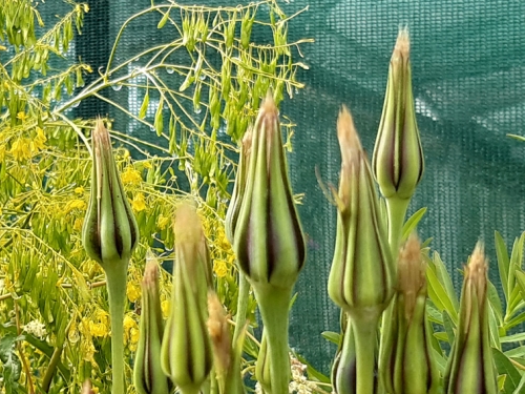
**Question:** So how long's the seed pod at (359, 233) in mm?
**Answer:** Approximately 53 mm.

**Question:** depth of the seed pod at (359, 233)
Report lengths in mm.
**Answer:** Approximately 312 mm.

